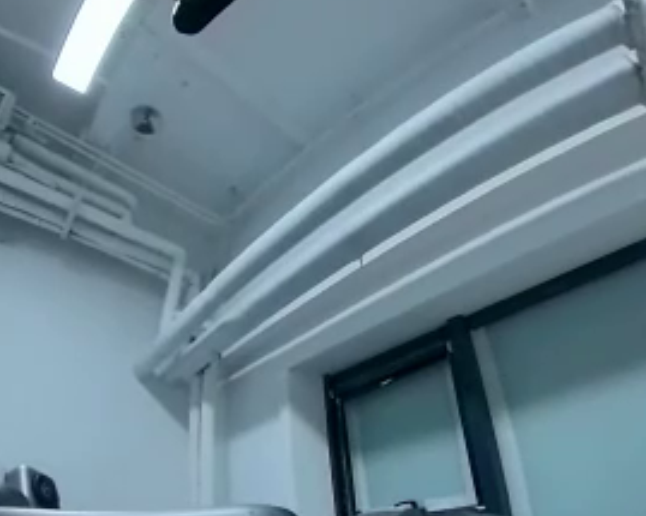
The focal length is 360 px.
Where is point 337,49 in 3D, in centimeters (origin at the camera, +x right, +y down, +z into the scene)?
(2.7, -118.9, 203.7)

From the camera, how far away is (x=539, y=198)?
1191 millimetres

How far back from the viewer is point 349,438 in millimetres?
1805

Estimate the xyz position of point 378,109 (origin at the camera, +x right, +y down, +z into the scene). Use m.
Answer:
(0.288, -0.882, 2.122)

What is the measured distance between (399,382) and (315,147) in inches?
62.73

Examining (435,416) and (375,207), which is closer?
(375,207)

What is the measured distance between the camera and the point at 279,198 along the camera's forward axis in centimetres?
256.6

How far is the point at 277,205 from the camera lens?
8.342ft

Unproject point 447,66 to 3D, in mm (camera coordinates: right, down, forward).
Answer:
(605, -1067, 1833)

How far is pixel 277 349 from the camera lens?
2094mm

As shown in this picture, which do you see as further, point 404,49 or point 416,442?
point 404,49

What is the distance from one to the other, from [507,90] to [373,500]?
184.1cm

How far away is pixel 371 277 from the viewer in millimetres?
1628

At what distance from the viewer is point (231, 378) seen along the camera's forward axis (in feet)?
7.815

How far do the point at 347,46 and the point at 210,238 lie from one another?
1785 mm

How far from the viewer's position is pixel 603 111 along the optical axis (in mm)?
878

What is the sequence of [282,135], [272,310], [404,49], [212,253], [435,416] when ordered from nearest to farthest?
[435,416], [272,310], [404,49], [282,135], [212,253]

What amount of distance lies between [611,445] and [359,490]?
4.169ft

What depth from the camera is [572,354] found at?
3.692ft

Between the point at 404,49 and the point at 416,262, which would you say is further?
the point at 404,49

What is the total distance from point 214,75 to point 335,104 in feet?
2.404

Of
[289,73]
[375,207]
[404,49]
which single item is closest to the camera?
[375,207]

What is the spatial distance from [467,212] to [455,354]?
0.617 meters
